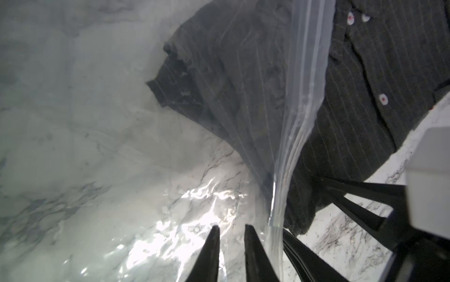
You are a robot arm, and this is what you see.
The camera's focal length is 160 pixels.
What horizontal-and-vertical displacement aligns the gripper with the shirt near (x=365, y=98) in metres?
right: 0.145, then up: 0.053
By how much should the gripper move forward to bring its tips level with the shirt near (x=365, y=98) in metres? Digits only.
0.109
